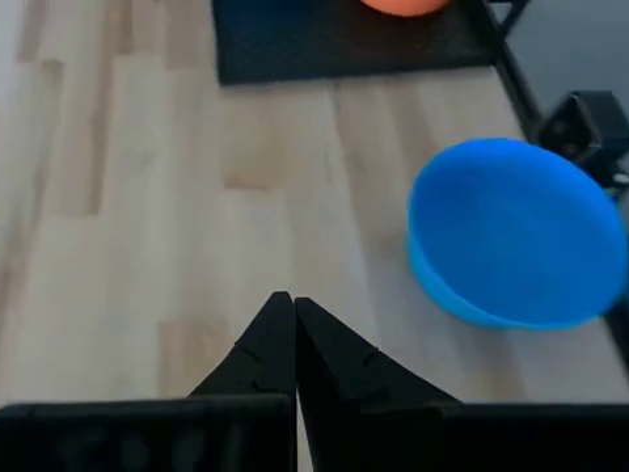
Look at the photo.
Q: how far are the fingertips from the blue mini bowl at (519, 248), in cm? Roughly is fine.
24
